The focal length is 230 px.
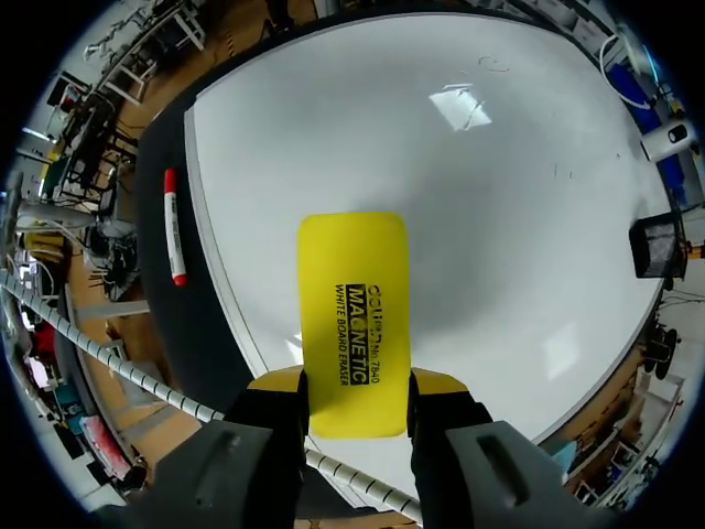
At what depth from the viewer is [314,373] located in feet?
0.29

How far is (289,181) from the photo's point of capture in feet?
0.58

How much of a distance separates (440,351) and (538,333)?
0.10 metres

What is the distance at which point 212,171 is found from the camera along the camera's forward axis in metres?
0.19

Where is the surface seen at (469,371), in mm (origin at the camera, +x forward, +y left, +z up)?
(160, -91, -83)

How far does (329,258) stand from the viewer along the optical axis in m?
0.09

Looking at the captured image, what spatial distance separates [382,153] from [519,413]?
0.27 m

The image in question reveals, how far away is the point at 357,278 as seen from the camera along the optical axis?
9.0 cm

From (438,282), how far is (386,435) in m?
0.11

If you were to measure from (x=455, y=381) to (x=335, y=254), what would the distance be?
0.07m

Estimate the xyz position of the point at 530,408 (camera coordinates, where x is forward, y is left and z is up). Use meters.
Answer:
(0.152, -0.171, -0.138)

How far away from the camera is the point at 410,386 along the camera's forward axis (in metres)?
0.09

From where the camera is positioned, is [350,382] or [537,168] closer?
[350,382]

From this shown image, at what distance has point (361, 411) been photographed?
8.6 centimetres

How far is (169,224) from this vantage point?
0.603 feet

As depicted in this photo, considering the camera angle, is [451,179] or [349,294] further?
[451,179]

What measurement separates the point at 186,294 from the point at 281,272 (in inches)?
4.64

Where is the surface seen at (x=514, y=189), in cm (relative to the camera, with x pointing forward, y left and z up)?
(16.1, -13.7, 7.1)

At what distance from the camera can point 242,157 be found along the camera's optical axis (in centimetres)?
18.4

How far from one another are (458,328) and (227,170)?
249 millimetres

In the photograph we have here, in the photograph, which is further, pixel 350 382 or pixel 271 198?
pixel 271 198
